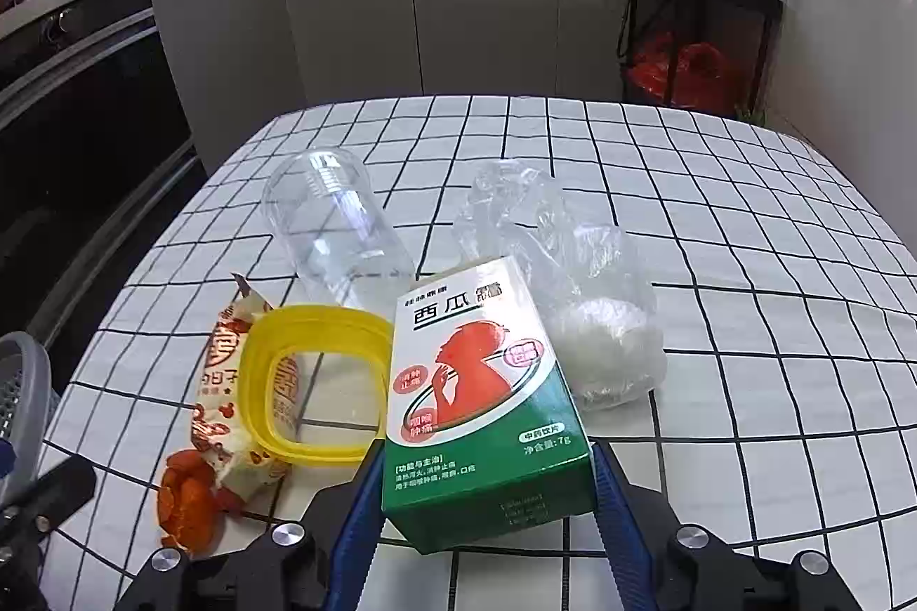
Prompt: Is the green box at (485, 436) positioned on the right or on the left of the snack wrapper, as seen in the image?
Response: Right

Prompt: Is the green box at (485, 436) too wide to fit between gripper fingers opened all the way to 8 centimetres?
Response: No

